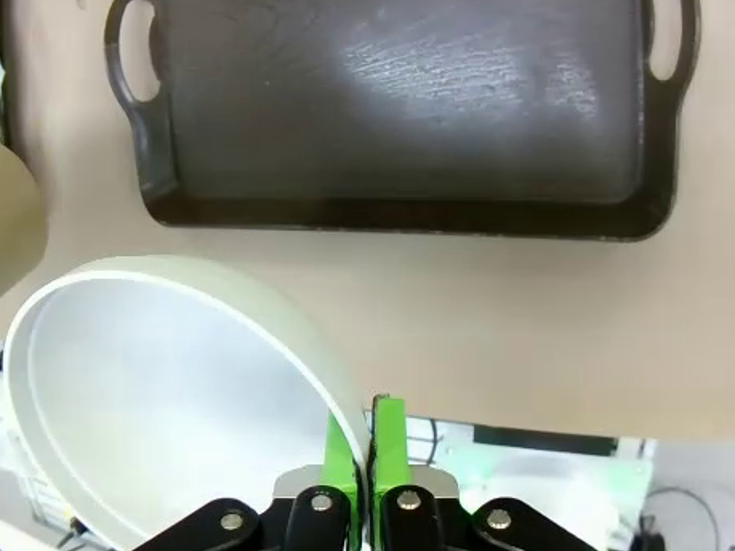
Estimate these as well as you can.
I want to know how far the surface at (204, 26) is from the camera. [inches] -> about 15.9 inches
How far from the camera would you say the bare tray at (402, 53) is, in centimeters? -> about 37.0 centimeters
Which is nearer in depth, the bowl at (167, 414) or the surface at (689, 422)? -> the bowl at (167, 414)
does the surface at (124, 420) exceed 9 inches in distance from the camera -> no
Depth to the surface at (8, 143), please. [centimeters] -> about 49.7 centimeters
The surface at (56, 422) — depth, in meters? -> about 0.161 meters
